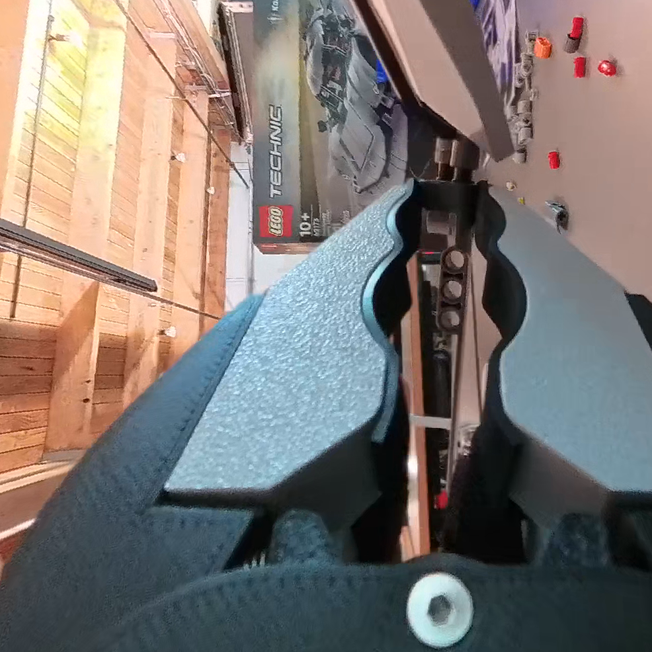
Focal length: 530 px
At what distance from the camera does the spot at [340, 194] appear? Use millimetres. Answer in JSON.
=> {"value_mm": 670}
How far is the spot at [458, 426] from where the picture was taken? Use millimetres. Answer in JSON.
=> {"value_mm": 677}
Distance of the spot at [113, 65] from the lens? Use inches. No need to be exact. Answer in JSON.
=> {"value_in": 203}
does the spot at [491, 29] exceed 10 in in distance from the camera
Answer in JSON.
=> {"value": true}
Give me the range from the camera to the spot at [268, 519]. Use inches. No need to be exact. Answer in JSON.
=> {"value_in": 3}
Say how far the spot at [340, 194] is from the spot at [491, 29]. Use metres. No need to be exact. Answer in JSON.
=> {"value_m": 0.30}
